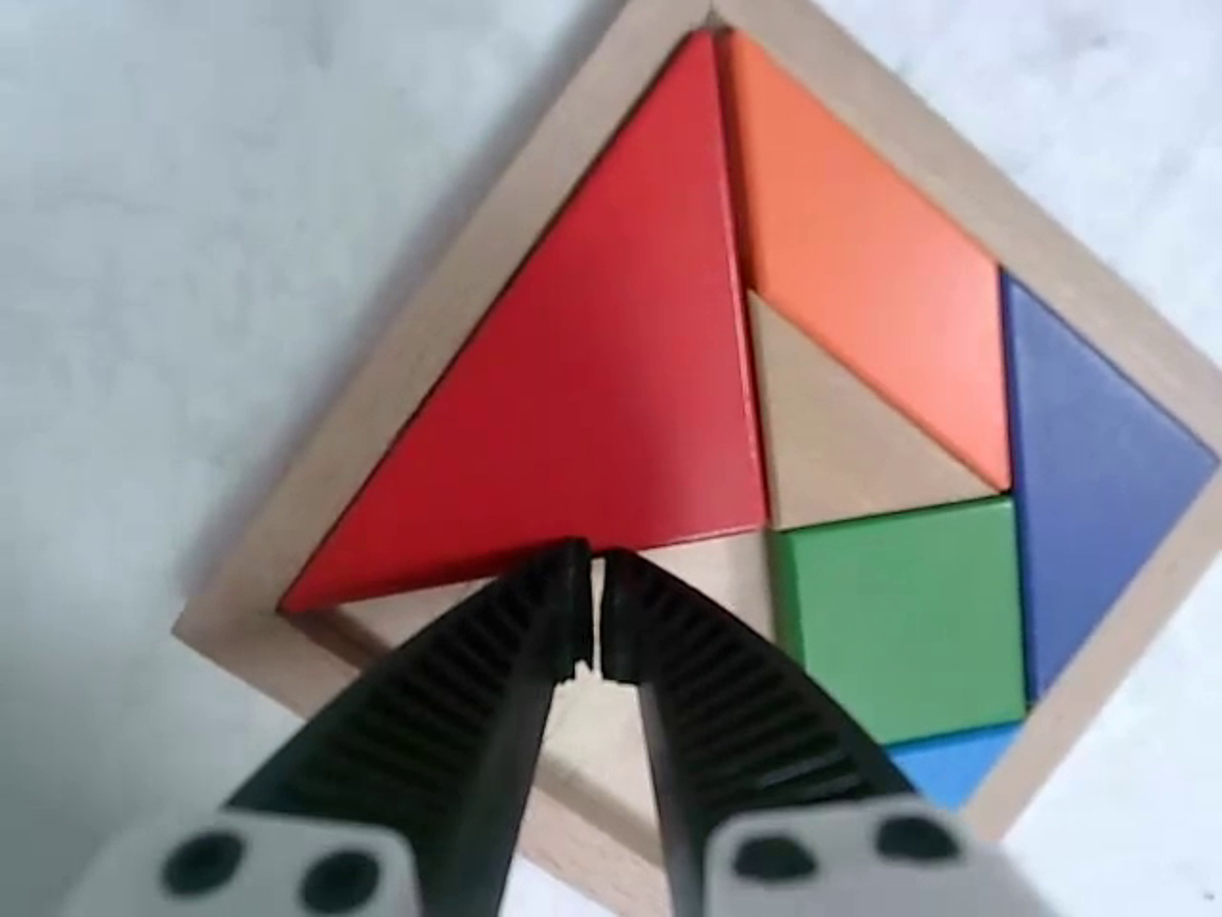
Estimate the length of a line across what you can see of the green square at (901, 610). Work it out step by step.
Real size ≈ 3.5 cm
Edge pixels: (886, 514), (923, 738)
Apparent size = √((923 - 886)² + (738 - 514)²) = 227 px
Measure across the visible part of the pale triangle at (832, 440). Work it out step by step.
Real size ≈ 2.2 cm
Edge pixels: (771, 515), (872, 392)
Apparent size = √((872 - 771)² + (515 - 392)²) = 159 px
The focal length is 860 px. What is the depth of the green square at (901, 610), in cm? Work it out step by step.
Distance from the camera = focal length · real size / apparent size = 860 · 3.5 / 227 = 13.3 cm
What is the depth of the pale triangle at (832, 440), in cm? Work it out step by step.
Distance from the camera = focal length · real size / apparent size = 860 · 2.2 / 159 = 11.9 cm
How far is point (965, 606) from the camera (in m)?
0.129
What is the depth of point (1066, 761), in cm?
14.1
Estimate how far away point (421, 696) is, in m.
0.093
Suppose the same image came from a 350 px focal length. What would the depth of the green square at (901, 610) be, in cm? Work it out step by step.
Distance from the camera = focal length · real size / apparent size = 350 · 3.5 / 227 = 5.4 cm
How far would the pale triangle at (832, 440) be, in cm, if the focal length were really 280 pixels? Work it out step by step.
Distance from the camera = focal length · real size / apparent size = 280 · 2.2 / 159 = 3.9 cm
